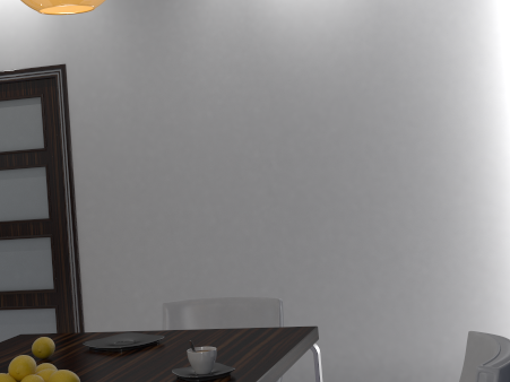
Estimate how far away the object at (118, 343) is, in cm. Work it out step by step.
Edge pixels: (86, 346), (163, 337)
True size ~ 25.9 cm
Size in pixels = sqrt((163 - 86)**2 + (346 - 337)**2) = 78 px
Focal length ~ 1000 px
Depth = focal length * true size / size in pixels = 1000 * 25.9 / 78 = 332.1 cm
